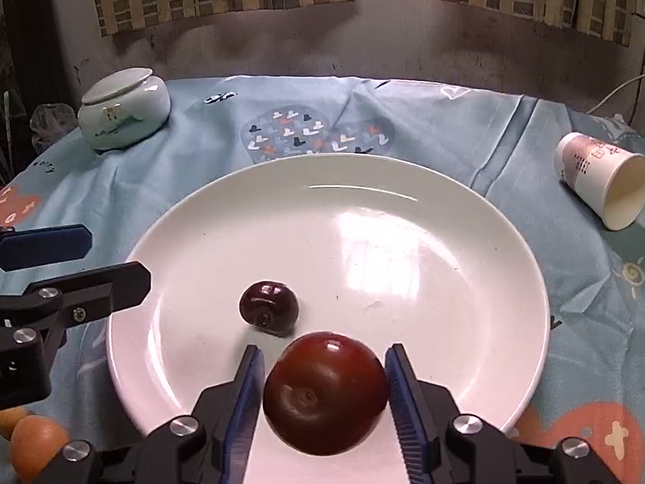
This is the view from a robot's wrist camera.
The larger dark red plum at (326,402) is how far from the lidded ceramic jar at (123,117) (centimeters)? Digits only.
45.5
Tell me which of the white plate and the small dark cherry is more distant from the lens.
white plate
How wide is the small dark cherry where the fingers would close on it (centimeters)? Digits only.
3.3
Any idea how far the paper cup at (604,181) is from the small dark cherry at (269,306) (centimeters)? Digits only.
26.8
